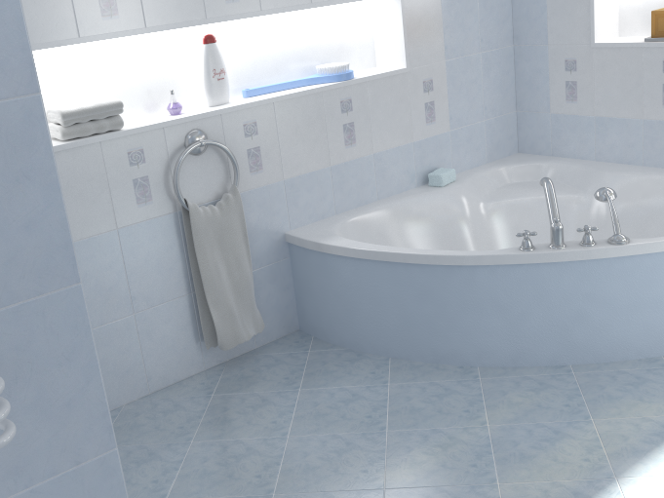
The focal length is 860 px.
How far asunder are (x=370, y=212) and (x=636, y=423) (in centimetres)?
151

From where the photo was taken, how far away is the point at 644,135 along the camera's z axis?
3.94m

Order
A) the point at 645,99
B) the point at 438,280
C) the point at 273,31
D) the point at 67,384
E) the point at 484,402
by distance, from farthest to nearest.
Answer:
the point at 645,99 → the point at 273,31 → the point at 438,280 → the point at 484,402 → the point at 67,384

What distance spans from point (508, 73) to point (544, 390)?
6.36 feet

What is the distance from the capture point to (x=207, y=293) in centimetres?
332

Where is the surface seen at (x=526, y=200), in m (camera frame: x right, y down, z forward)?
(0.90, -0.23, 4.02)

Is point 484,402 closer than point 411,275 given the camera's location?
Yes

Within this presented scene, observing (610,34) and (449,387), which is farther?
(610,34)

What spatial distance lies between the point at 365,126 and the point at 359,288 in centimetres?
82

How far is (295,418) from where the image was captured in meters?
3.02

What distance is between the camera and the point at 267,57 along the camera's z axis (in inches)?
143

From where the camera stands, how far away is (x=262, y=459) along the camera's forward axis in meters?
2.78

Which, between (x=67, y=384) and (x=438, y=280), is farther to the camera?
(x=438, y=280)

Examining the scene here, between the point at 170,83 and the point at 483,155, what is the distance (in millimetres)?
1708

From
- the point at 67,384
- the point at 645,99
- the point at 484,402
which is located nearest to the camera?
the point at 67,384

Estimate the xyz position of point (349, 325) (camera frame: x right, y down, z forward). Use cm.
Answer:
(7, 31, 347)

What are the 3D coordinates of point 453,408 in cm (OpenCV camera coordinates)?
(42, 55, 296)

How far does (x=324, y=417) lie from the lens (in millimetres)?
3000

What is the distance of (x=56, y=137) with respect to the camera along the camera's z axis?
9.86 ft

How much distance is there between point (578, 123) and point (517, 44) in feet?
1.69

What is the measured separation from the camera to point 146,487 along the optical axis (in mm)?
2702

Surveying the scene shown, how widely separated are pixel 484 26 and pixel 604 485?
2465 millimetres

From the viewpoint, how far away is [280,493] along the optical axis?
259cm
